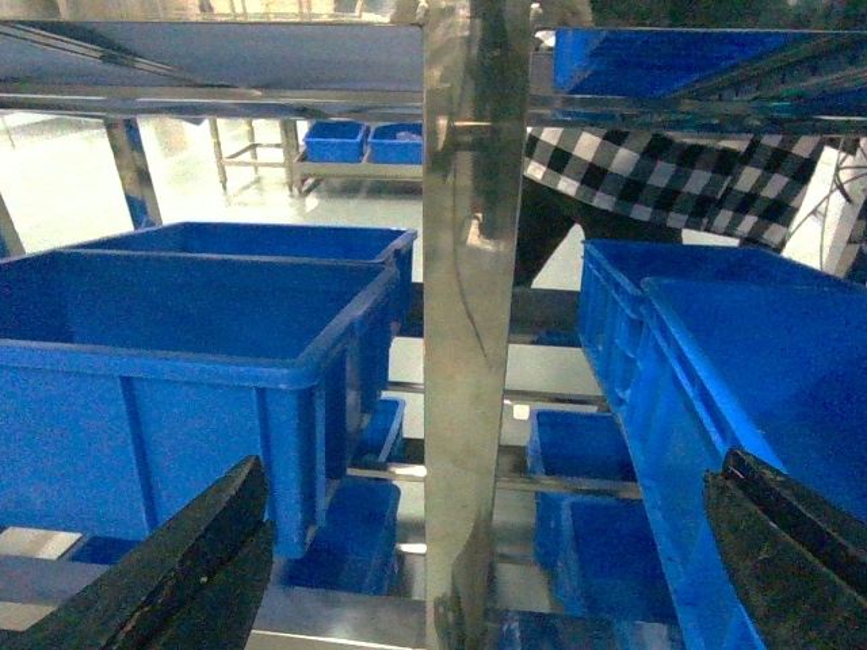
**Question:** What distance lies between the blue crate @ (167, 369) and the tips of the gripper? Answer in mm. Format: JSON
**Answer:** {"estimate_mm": 330}

